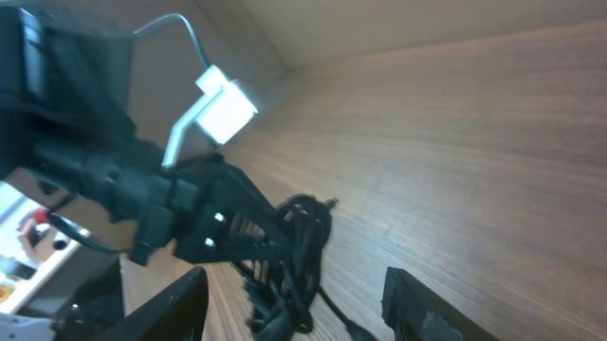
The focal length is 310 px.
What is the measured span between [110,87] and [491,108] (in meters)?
0.429

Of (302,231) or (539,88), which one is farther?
(539,88)

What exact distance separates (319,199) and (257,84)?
0.643 metres

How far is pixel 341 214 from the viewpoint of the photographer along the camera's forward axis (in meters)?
0.445

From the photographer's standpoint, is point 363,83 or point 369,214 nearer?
point 369,214

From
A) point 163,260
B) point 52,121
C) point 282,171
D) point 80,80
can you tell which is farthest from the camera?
point 163,260

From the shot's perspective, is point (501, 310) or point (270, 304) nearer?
point (270, 304)

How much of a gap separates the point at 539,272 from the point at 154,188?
30.9cm

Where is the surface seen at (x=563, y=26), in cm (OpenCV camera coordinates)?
(36.2, -19.7, 41.9)

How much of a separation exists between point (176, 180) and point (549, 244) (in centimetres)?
31.0

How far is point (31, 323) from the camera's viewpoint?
14.30 inches

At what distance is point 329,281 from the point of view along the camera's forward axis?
38.2 cm

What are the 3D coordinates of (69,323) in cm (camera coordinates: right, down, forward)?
(-30.3, 20.2, 40.0)

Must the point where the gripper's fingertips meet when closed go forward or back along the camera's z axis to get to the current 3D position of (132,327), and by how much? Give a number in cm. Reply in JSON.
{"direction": "back", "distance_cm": 3.6}

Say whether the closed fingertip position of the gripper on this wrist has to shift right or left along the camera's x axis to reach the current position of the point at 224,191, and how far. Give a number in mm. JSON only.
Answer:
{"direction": "left", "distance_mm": 50}

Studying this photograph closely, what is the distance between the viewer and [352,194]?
0.458 meters

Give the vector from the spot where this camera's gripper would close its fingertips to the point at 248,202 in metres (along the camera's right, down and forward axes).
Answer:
(-0.035, -0.013, 0.117)

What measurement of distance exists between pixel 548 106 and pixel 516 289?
0.225 m

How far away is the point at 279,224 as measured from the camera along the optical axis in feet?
0.726

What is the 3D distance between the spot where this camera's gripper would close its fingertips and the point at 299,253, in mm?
120

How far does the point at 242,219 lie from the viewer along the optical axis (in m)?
0.217

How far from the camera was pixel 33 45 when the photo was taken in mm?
176

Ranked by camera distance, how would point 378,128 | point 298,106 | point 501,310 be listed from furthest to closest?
point 298,106
point 378,128
point 501,310

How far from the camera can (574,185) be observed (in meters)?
0.284

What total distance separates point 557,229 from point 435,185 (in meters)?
0.130

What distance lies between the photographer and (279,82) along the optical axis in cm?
101.6

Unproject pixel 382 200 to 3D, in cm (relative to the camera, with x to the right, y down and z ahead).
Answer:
(11.1, 4.1, 41.6)
